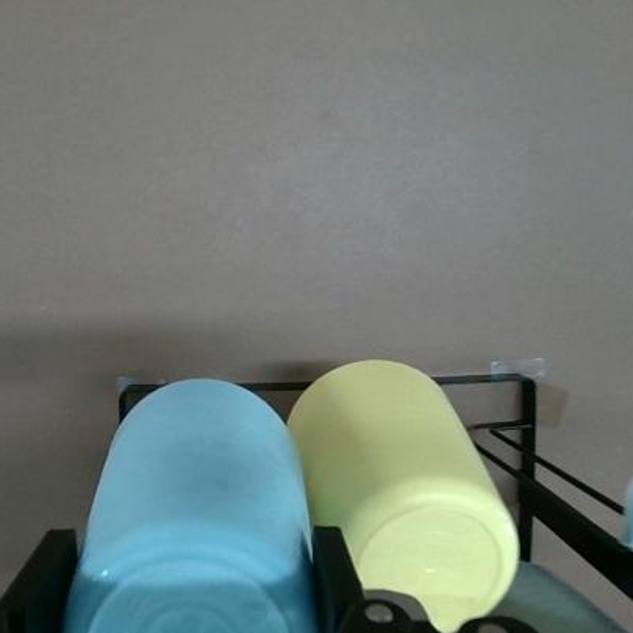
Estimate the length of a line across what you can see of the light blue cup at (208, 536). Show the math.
Actual size ≈ 5.2 cm
Edge pixels: (86, 536), (308, 536)
Size in pixels = 308 - 86 = 222 px
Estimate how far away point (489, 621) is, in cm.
10.6
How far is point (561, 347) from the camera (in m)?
0.342
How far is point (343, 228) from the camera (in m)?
0.330
